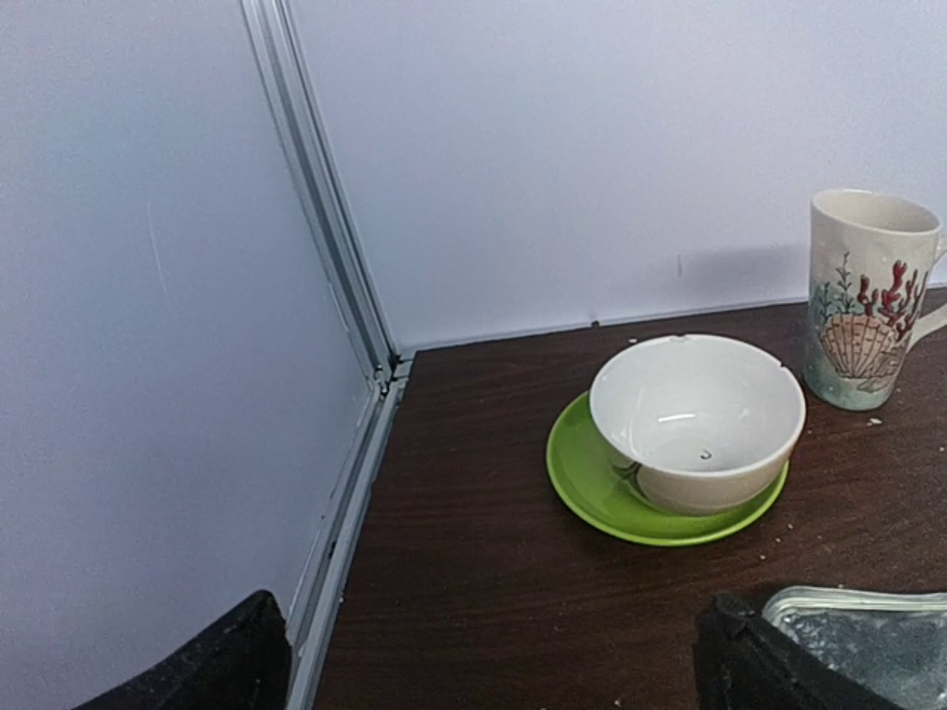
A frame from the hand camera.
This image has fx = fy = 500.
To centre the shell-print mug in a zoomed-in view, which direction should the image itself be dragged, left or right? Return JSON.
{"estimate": "left"}
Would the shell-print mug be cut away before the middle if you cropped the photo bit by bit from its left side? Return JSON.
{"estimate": "no"}
